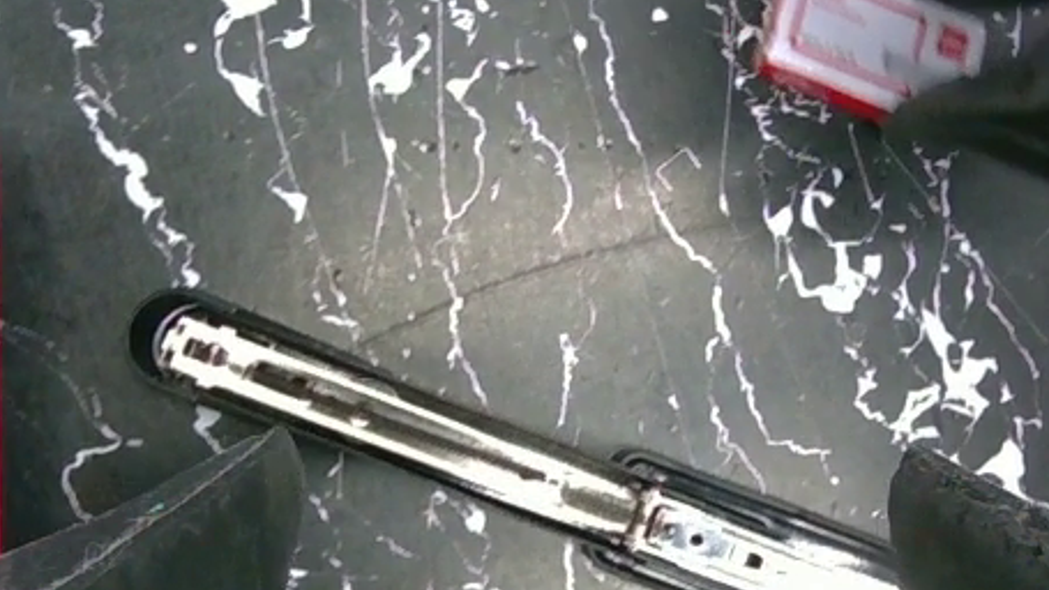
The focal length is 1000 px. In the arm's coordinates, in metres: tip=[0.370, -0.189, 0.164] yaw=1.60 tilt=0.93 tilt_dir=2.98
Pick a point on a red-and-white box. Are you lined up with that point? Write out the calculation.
Red-and-white box: at (868, 42)
Going straight down, the gripper lands at: (483, 416)
Offset right in the picture ~ 0.120 m
Offset up in the picture ~ 0.114 m
Picture right, in the arm's axes = (cos(yaw), sin(yaw)) = (cos(1.60), sin(1.60)) = (-0.029, 1.000)
Picture up, in the arm's axes = (-sin(yaw), cos(yaw)) = (-1.000, -0.029)
Move = offset right * picture right + offset up * picture up = 0.120 * (-0.029, 1.000) + 0.114 * (-1.000, -0.029) = (-0.117, 0.117) m
New position = tip + move = (0.370, -0.189) + (-0.117, 0.117) = (0.253, -0.072) m
Distance to move = sqrt((-0.117)**2 + 0.117**2) = 0.165 m
Lined up (within 0.02 m)? 0.165 >= 0.02, so no
